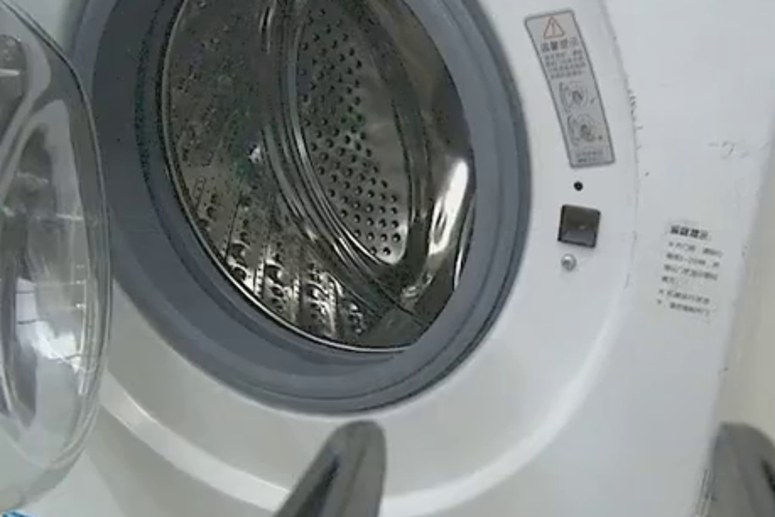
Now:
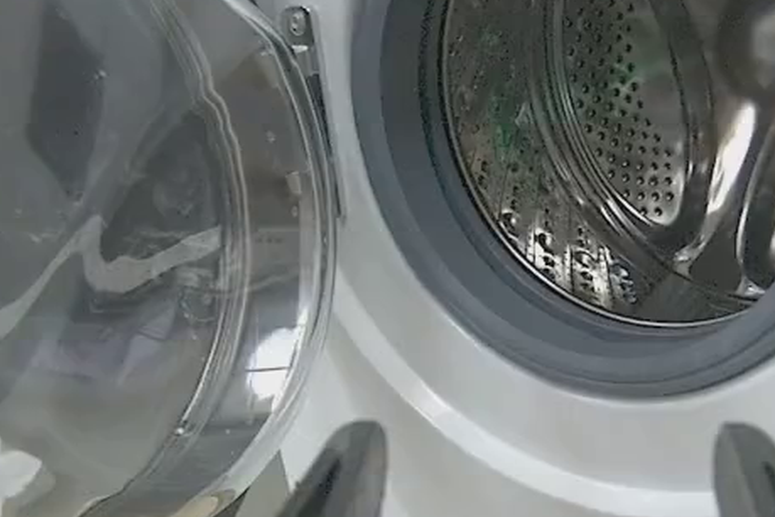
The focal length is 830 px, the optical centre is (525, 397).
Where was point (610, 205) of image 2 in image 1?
[342, 243]
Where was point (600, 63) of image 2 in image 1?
[332, 112]
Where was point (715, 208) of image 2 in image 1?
[436, 250]
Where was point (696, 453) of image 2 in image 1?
[388, 461]
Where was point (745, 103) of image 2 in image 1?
[458, 160]
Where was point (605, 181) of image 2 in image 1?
[338, 221]
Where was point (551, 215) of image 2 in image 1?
[283, 249]
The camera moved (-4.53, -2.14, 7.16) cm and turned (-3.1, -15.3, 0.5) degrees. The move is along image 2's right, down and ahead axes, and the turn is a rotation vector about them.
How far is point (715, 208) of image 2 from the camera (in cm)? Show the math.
Match in image 1: (436, 250)
Lens distortion: small
With the camera's turn undone = (436, 250) rotated by (3.1, 15.3, -0.5) degrees = (658, 202)
Disparity in x = 658 − 715 = -57 px
Pixels from centre = 658 − 525 = 133 px
Depth = (focal length × move right − pixels from centre × move ahead) ÷ disparity = (830 × (-4.53) − 133 × 7.16) ÷ (-57) = (-3759.9 − 952.28) ÷ (-57) = -4712.18 ÷ (-57) = 82.7 cm
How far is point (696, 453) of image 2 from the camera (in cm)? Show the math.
Match in image 1: (388, 461)
Lens distortion: small
With the camera's turn undone = (388, 461) rotated by (3.1, 15.3, -0.5) degrees = (612, 416)
Disparity in x = 612 − 696 = -84 px
Pixels from centre = 612 − 525 = 87 px
Depth = (focal length × move right − pixels from centre × move ahead) ÷ disparity = (830 × (-4.53) − 87 × 7.16) ÷ (-84) = (-3759.9 − 622.92) ÷ (-84) = -4382.82 ÷ (-84) = 52.2 cm
